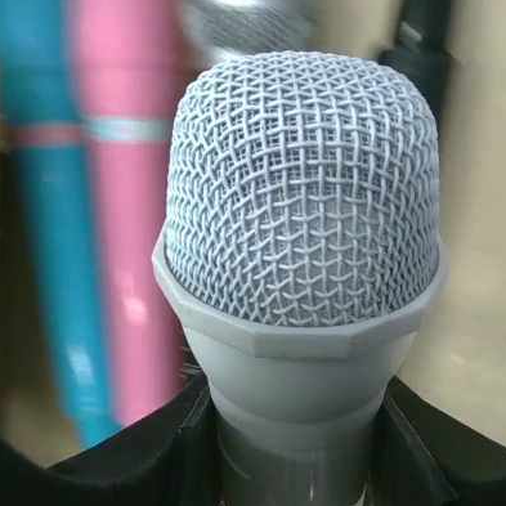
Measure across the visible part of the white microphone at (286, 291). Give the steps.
Physical size ≈ 4.3 cm
Endpoints: (164, 291), (438, 291)
Size in pixels = 438 − 164 = 274 px
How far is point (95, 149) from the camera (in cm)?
23.4
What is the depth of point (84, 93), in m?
0.227
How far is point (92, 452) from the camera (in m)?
0.079
